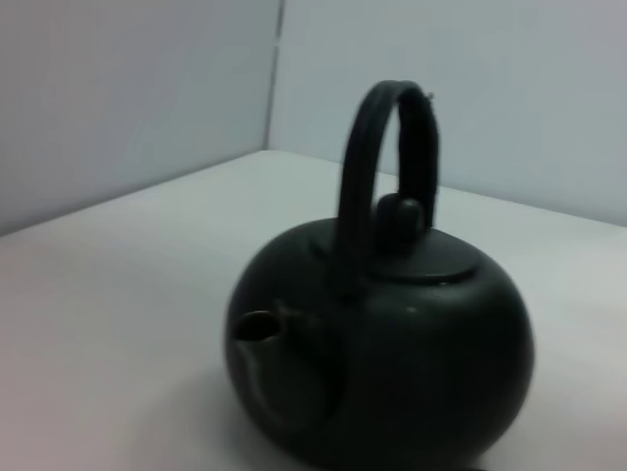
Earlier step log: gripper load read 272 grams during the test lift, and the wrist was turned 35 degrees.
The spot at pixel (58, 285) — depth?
Close to 44 cm.
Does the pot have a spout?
Yes, it does
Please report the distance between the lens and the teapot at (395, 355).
That's 27 cm.
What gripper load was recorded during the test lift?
The recorded gripper load was 272 grams.
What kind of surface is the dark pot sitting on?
A plain white surface
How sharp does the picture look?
The picture is soft and slightly blurry.
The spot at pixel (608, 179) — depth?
I'd say 71 cm.
